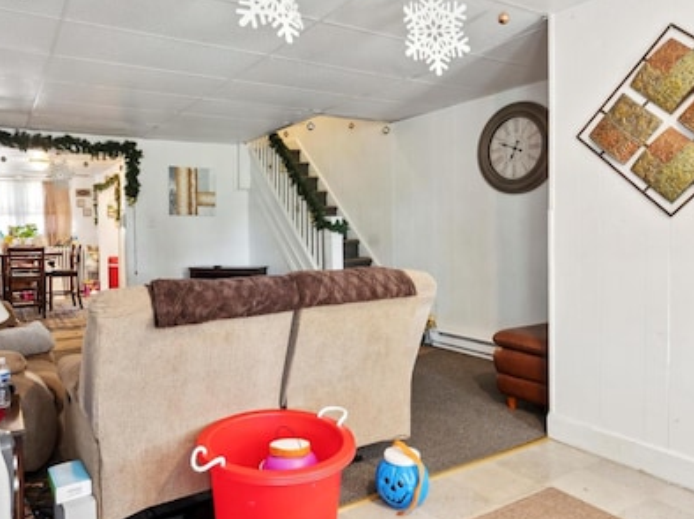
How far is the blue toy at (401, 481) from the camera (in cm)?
213.1
